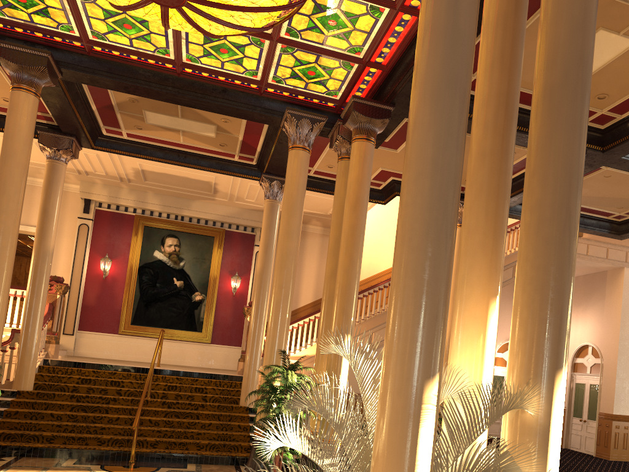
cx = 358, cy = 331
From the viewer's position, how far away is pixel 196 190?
47.5 ft

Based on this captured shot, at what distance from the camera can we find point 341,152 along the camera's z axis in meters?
8.77

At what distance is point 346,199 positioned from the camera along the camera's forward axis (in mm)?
7963

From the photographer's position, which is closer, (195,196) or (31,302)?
(31,302)

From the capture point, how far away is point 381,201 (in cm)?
1273

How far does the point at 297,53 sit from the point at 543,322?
5956 mm

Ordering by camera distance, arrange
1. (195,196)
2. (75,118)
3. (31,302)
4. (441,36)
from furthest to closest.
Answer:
1. (195,196)
2. (31,302)
3. (75,118)
4. (441,36)

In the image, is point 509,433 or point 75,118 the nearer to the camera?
point 509,433

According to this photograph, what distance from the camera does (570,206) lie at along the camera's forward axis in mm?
3217

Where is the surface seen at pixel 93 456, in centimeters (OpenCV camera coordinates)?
(-442, 213, 904)

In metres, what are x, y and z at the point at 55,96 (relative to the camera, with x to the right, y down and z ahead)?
(-4.98, -3.83, 8.74)

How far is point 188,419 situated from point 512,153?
333 inches

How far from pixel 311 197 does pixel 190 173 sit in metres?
3.09

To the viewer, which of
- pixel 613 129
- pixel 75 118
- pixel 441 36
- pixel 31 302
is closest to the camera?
pixel 441 36

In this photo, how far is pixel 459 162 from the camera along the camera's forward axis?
3038mm

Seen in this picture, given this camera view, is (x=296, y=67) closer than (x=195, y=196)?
Yes

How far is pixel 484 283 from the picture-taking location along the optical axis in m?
3.97

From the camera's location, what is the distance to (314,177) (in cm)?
1215

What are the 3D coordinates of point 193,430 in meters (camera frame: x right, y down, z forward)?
(-3.08, 1.89, 10.18)

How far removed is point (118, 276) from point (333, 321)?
986 centimetres

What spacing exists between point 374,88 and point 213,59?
93.2 inches

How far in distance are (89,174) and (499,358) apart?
14.1m

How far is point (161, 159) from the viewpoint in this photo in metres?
11.3
